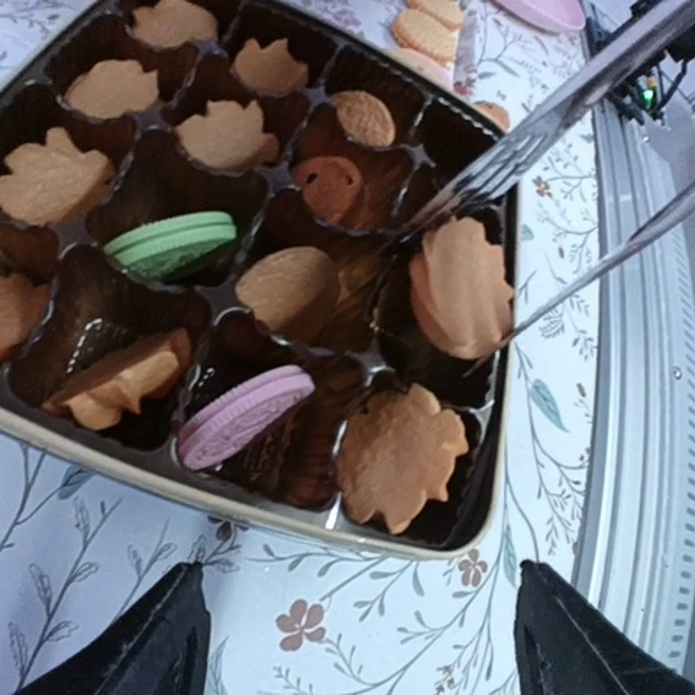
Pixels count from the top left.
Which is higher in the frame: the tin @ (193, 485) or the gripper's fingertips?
the tin @ (193, 485)

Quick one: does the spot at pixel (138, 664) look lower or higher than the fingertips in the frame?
lower

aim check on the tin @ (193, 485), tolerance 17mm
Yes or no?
no

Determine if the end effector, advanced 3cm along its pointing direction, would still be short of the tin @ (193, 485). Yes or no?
no

